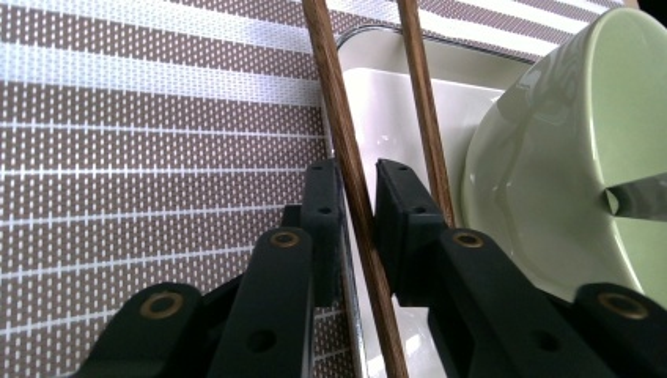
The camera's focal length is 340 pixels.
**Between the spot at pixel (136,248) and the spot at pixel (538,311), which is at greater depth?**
spot at pixel (136,248)

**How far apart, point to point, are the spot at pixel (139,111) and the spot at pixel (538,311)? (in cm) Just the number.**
11.0

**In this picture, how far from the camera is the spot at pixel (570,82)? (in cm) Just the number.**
9.3

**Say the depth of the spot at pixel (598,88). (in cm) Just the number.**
14.4

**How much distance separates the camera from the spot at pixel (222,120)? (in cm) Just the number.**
11.2

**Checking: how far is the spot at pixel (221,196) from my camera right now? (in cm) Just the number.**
10.7

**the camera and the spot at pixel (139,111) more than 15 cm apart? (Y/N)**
N

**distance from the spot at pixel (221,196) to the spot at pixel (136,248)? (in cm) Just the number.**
2.7

